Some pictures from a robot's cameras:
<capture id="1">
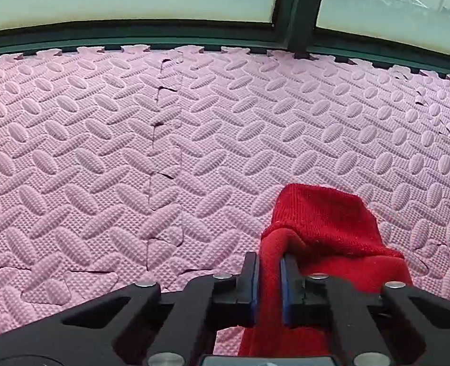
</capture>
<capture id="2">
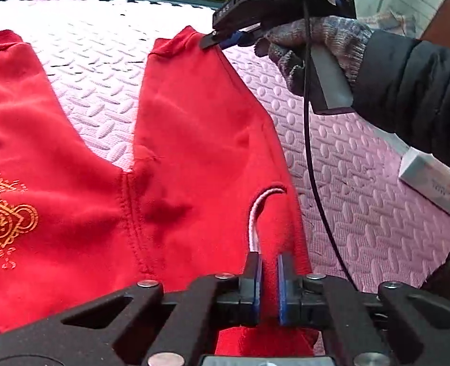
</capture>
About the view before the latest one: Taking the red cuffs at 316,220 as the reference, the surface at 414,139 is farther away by 133 mm.
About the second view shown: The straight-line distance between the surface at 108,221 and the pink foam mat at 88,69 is 262 mm.
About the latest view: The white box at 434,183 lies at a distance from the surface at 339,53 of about 281 mm.
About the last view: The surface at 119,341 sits 69 mm from the camera.
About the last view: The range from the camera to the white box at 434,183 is 449 mm.
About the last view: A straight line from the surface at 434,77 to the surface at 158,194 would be 251 mm long.
